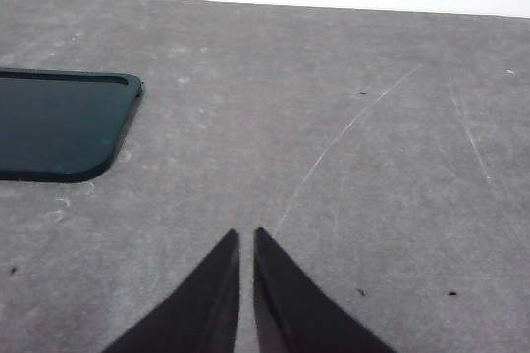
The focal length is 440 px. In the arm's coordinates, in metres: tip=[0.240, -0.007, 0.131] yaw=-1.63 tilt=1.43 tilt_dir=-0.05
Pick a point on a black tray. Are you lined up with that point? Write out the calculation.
Black tray: at (22, 121)
Spot straight below the gripper: below the image
Gap right in the image ≈ -0.184 m
Gap up in the image ≈ 0.231 m
Image right, in the arm's axes = (cos(yaw), sin(yaw)) = (cos(-1.63), sin(-1.63)) = (-0.059, -0.998)
Image up, in the arm's axes = (-sin(yaw), cos(yaw)) = (0.998, -0.059)
Move = gap right × image right + gap up × image up = -0.184 × (-0.059, -0.998) + 0.231 × (0.998, -0.059) = (0.241, 0.170) m
Target = tip + move = (0.240, -0.007) + (0.241, 0.170) = (0.481, 0.163) m
Length of the move = √(0.241² + 0.170²) = 0.295 m
Lined up (within 0.02 m)? 0.295 ≥ 0.02, so no
